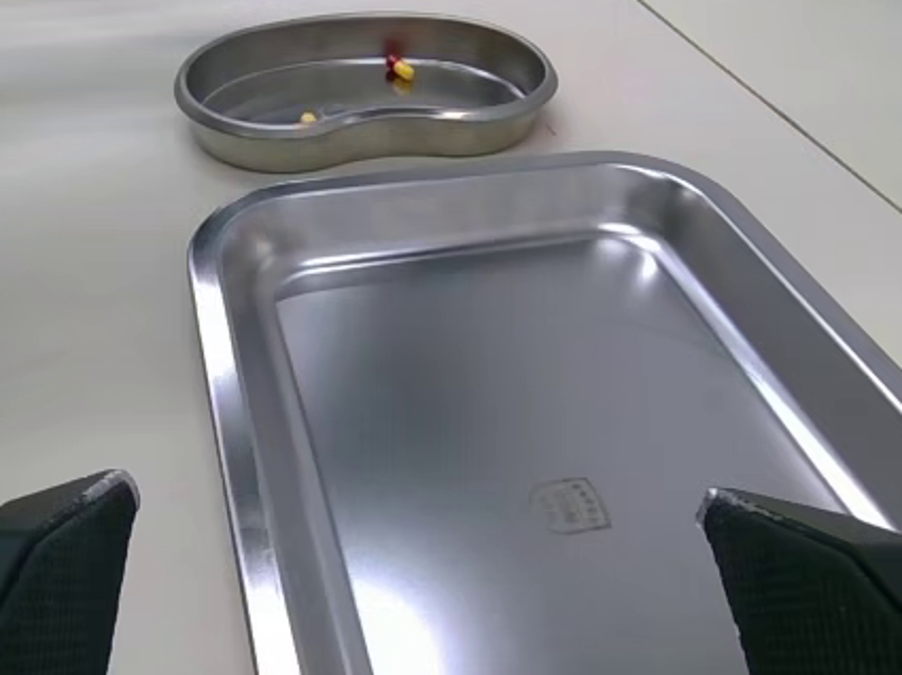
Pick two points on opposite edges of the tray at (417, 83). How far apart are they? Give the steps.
True size ~ 17.0 cm
Edge pixels: (181, 106), (553, 71)
Size in pixels = sqrt((553 - 181)**2 + (106 - 71)**2) = 374 px
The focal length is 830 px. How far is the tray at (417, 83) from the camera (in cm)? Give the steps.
Distance from the camera = focal length * true size / size in pixels = 830 * 17.0 / 374 = 37.7 cm
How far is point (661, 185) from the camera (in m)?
0.326
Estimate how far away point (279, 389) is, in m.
0.271
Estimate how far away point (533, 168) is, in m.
0.322
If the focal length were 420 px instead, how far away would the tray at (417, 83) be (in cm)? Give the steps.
Distance from the camera = focal length * true size / size in pixels = 420 * 17.0 / 374 = 19.1 cm
